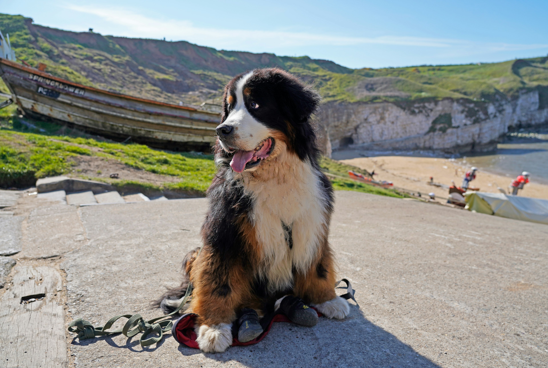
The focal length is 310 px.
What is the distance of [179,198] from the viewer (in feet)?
25.9

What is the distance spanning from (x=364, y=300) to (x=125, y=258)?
2742 mm

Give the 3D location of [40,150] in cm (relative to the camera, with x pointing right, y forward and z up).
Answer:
(-624, 816, 90)

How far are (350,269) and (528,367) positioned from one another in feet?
6.09

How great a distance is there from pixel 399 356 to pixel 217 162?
2040 mm

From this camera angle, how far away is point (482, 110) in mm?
54781

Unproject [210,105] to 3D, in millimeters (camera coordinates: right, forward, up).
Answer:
(-3297, 15906, 4070)

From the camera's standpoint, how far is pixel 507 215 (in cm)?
1038

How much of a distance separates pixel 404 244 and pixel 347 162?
106 feet

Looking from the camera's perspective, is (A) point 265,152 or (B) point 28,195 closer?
(A) point 265,152

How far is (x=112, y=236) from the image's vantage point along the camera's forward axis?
423cm

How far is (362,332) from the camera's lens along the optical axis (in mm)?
2475

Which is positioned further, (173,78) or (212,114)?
(173,78)

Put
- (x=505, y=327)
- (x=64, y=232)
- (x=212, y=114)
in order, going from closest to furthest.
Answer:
(x=505, y=327)
(x=64, y=232)
(x=212, y=114)

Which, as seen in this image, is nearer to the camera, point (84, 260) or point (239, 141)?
point (239, 141)

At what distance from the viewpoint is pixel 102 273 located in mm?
3199

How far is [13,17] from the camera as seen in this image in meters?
44.5

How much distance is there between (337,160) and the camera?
37.6 metres

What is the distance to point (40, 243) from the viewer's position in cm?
381

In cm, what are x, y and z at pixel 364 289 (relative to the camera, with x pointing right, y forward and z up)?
(99, 333, -115)

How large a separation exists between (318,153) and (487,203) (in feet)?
35.9

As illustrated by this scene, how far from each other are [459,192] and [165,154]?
44.1 feet

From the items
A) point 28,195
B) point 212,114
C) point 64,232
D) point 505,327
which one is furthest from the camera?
point 212,114
